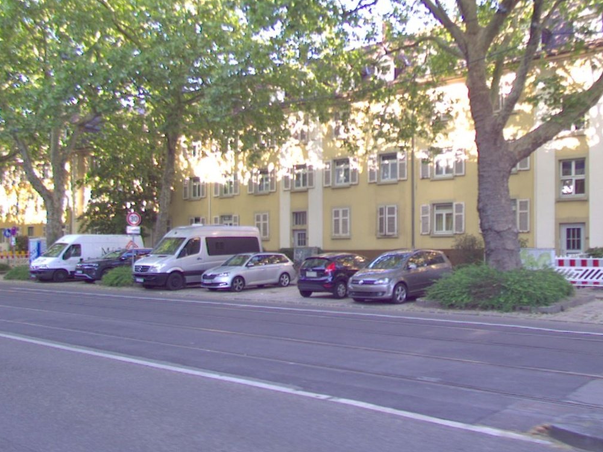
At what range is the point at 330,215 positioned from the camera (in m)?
36.2

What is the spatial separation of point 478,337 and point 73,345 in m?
6.29

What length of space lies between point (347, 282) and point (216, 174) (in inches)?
1063

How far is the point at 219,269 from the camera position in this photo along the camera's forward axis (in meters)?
23.6

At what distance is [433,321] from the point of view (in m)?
11.9

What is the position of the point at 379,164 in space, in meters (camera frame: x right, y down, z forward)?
(4.48, -3.39, 34.14)

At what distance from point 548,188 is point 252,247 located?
13930 mm

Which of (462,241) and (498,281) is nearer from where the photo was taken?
(498,281)

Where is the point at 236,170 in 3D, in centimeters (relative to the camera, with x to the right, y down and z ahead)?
(-442, -366, 4204)

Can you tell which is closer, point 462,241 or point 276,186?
point 462,241

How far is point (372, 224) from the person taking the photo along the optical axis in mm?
34178

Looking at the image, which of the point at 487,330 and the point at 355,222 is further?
the point at 355,222

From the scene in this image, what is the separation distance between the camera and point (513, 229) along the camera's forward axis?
16.6m

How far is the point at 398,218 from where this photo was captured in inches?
1297

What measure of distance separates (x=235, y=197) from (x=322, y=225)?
26.3 feet

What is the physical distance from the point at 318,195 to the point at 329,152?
2601 mm

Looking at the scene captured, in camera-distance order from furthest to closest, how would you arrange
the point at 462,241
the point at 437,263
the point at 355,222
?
the point at 355,222 > the point at 462,241 > the point at 437,263

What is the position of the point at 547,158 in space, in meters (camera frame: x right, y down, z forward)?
(11.47, -3.06, 27.23)

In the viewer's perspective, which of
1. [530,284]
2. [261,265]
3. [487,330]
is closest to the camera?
[487,330]

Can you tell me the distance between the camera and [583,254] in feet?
78.5

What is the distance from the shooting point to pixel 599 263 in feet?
64.9

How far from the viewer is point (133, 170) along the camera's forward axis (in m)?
42.9

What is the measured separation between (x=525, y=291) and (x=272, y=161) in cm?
2668
